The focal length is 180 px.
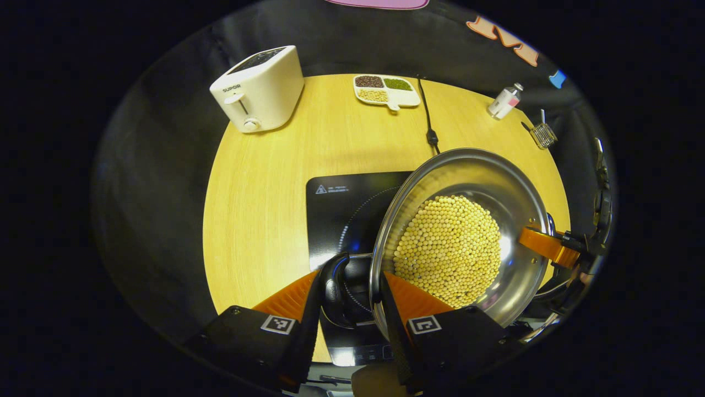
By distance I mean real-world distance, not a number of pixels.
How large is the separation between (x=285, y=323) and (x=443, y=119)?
0.480m

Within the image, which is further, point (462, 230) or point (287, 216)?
point (287, 216)

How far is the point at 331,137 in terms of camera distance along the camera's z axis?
31.1 cm

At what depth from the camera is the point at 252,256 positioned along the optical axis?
24.3cm

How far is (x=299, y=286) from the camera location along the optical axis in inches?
4.43

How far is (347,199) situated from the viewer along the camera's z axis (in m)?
0.221

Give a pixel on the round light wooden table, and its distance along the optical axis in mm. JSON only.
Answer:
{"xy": [259, 209], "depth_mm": 266}

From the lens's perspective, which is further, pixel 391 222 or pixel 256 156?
pixel 256 156

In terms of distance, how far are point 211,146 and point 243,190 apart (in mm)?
184

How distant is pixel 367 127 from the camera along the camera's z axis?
0.321 metres

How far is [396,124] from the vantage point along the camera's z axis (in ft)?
1.071

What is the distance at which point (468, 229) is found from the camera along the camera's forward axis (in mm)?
205

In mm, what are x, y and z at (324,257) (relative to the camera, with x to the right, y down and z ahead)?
(-33, 78, 203)

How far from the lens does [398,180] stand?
23.2cm

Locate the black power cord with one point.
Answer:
[428, 118]

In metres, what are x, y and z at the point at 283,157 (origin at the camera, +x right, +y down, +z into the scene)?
(-0.124, -0.088, 0.295)

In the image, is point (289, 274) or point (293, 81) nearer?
point (289, 274)

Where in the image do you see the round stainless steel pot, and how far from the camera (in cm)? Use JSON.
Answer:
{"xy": [468, 177], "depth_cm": 18.7}

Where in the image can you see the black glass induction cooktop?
[341,212]

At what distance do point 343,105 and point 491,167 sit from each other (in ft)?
1.060

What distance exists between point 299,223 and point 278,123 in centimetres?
22.2
